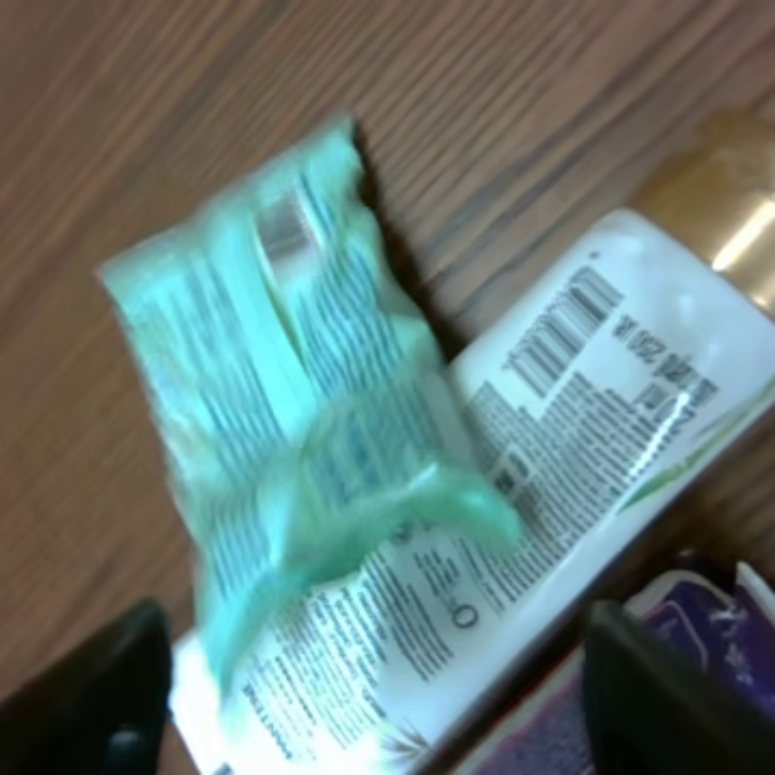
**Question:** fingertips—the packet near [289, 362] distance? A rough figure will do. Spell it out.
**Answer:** three inches

